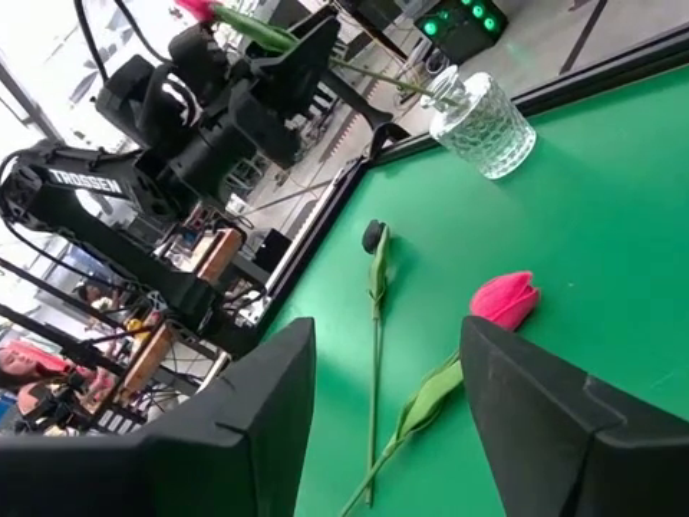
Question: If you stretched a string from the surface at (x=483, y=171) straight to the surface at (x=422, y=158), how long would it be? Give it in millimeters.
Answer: roughly 211 millimeters

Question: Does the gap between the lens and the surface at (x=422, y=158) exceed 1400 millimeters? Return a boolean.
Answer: false

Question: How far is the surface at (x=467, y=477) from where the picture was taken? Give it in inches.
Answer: roughly 11.0 inches

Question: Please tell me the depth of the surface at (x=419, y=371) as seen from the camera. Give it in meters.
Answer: roughly 0.377 meters

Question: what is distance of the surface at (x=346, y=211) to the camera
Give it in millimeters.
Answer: roughly 796 millimeters

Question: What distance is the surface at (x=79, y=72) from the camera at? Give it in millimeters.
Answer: roughly 4119 millimeters

